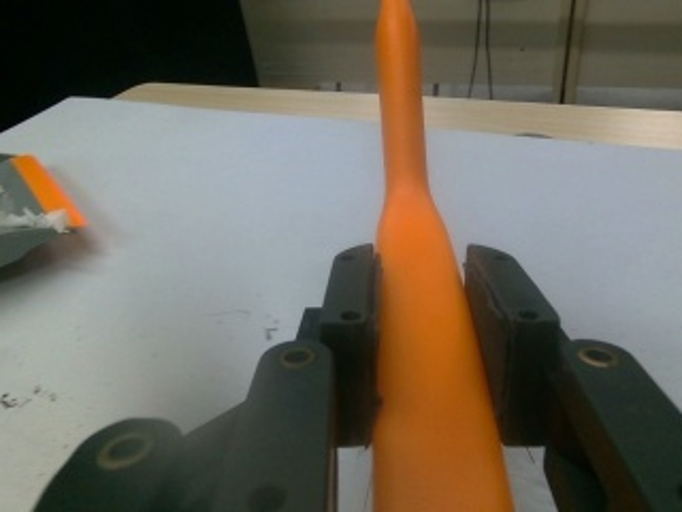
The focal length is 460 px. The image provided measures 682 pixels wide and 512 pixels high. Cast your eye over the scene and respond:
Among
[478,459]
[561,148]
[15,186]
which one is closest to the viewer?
[478,459]

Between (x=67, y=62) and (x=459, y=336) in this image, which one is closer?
(x=459, y=336)

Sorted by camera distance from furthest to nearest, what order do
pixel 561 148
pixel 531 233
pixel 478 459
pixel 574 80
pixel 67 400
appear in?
pixel 574 80 > pixel 561 148 > pixel 531 233 > pixel 67 400 > pixel 478 459

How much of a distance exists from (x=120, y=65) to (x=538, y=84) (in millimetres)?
1132

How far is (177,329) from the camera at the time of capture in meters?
0.250

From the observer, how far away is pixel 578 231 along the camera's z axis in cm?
24.9

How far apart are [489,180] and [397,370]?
0.247 meters

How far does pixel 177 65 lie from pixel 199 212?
3.500ft

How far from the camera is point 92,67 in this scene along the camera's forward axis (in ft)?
3.746

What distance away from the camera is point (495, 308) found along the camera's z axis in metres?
0.082

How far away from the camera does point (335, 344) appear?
0.078 meters

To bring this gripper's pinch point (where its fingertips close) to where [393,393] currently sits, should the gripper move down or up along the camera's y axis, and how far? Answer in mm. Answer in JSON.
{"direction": "down", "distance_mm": 18}

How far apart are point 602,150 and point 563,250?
0.369ft

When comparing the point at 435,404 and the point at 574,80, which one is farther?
the point at 574,80

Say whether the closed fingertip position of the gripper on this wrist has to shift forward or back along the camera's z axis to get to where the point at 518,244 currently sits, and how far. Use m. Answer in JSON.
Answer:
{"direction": "forward", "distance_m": 0.140}

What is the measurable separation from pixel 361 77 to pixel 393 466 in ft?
5.337

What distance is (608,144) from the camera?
309mm

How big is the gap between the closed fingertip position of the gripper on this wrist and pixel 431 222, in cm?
2.4

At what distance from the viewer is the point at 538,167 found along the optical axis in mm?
304

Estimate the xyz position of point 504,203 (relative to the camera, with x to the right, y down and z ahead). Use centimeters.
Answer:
(10.2, -3.2, 28.1)

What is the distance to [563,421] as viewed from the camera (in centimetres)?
6.7

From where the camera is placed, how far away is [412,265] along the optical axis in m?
0.106

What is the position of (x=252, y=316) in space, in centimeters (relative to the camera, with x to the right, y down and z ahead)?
(-4.5, 3.2, 24.5)

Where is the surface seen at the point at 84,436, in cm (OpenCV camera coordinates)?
(-11.2, 7.9, 21.3)

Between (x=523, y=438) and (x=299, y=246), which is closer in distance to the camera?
(x=523, y=438)

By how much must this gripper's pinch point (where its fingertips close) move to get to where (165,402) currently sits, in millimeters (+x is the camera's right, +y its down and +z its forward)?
(-97, 59, 104)

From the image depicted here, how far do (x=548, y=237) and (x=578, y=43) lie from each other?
123.8cm
